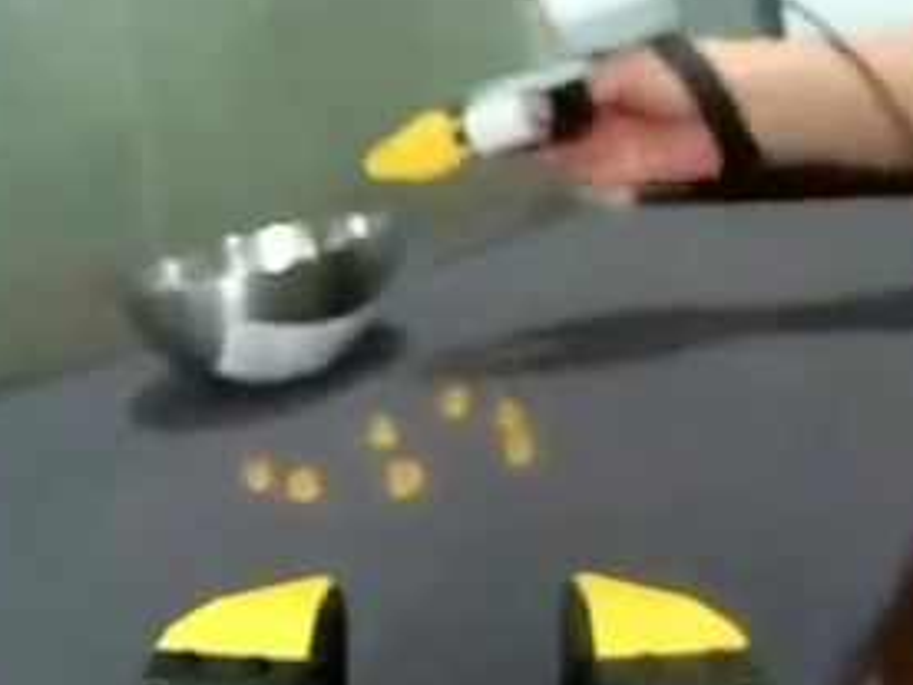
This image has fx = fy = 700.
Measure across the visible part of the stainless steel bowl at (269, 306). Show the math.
True size ≈ 16.8 cm
Opposite edges: (147, 339), (393, 273)
Size in the image = √((393 - 147)² + (339 - 273)²) = 255 px
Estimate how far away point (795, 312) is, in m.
0.391
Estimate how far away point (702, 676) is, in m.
0.072
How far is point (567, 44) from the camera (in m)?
0.351
